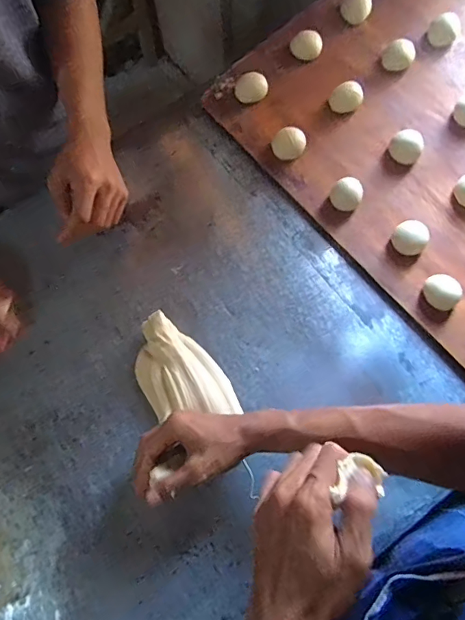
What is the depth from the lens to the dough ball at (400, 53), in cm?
63.6
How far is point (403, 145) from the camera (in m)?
0.596
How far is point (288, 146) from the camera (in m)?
0.597
